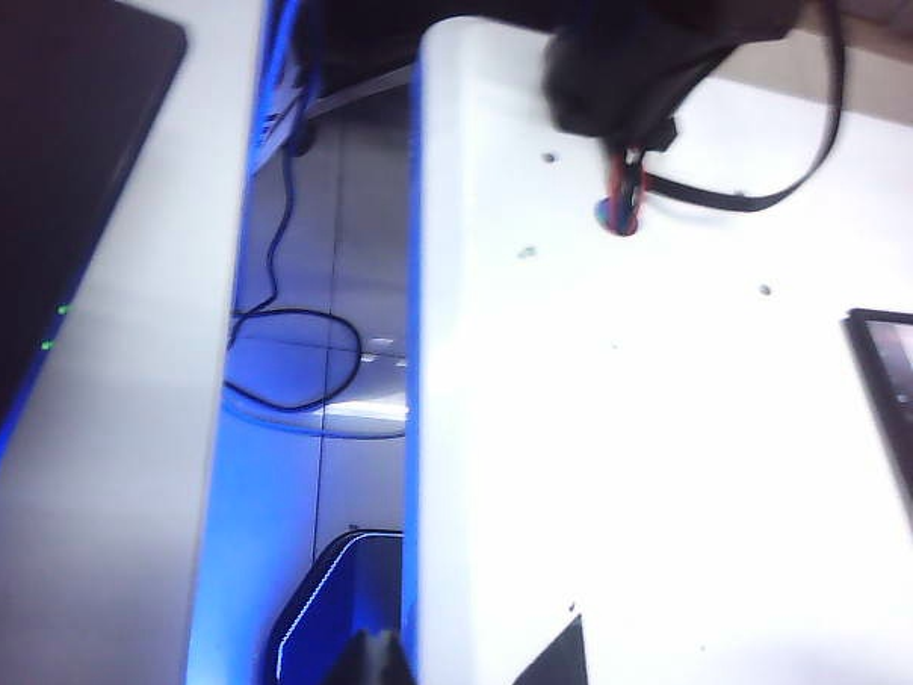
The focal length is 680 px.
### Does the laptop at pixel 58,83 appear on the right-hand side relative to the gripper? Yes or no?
no

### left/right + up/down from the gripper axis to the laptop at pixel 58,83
8.1 centimetres to the left, 5.9 centimetres up

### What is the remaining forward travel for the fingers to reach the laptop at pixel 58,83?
~10.5 centimetres

